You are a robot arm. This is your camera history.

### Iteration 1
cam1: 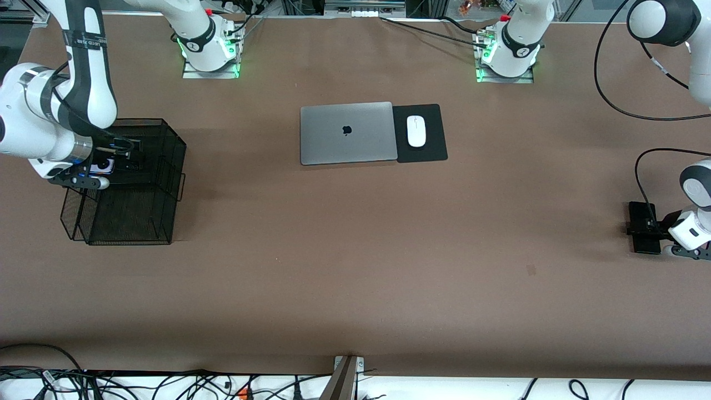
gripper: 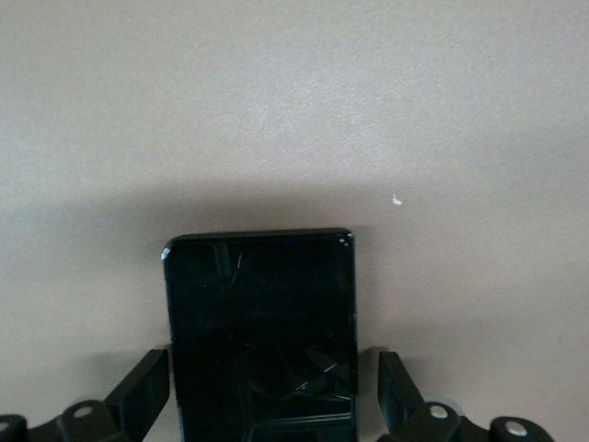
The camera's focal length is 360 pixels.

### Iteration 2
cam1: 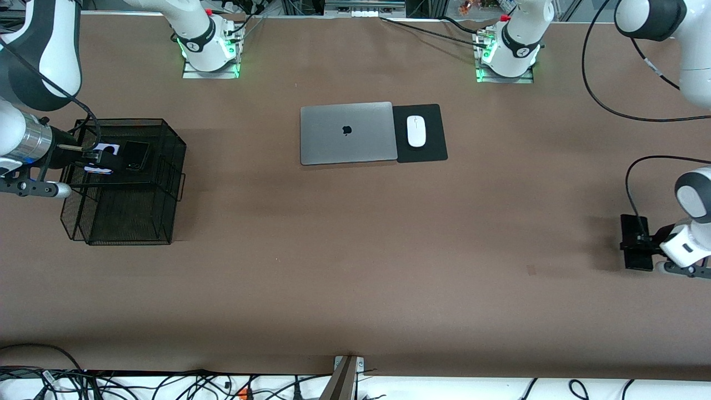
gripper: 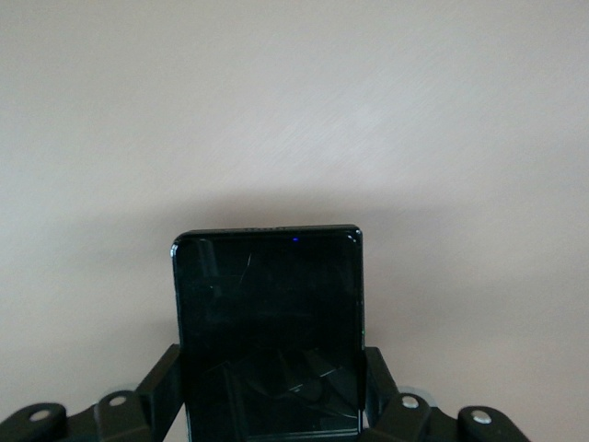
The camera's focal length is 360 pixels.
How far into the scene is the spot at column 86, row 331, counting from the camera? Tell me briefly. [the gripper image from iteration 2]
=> The camera is 200 mm from the spot at column 86, row 331.
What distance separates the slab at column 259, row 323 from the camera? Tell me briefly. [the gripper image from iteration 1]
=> Around 133 mm.
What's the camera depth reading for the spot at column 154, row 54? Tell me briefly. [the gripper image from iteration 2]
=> I'd estimate 182 mm.
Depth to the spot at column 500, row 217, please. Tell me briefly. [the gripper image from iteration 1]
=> I'd say 139 mm.
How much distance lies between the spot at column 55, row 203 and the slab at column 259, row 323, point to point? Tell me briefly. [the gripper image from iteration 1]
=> About 91 mm apart.
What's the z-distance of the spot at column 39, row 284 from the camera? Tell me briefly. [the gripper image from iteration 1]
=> 140 mm from the camera.
